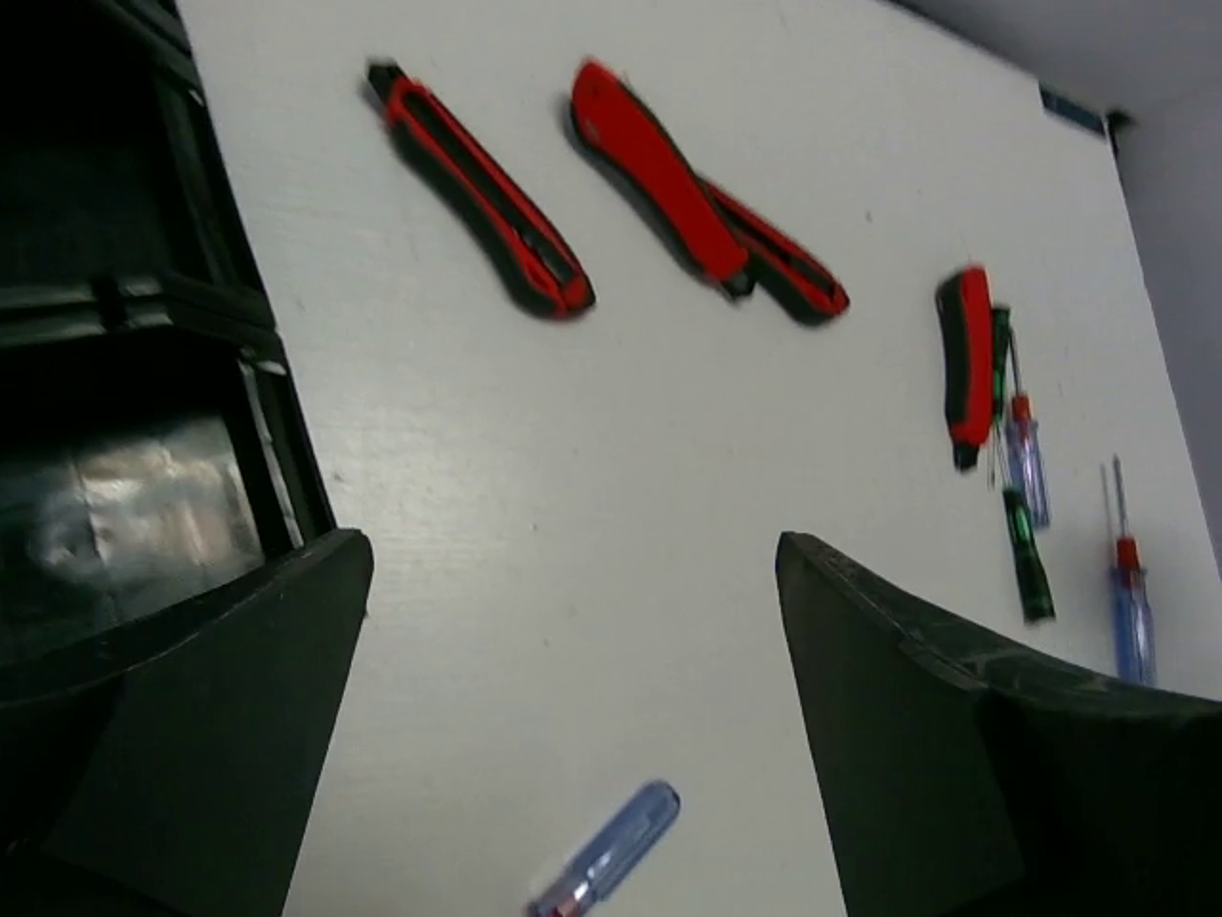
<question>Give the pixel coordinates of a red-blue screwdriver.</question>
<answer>611,860</answer>
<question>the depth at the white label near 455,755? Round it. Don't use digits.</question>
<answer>White label not visible.</answer>
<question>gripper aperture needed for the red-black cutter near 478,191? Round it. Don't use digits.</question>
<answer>Three centimetres.</answer>
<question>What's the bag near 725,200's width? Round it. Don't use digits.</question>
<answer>Can't see any bag.</answer>
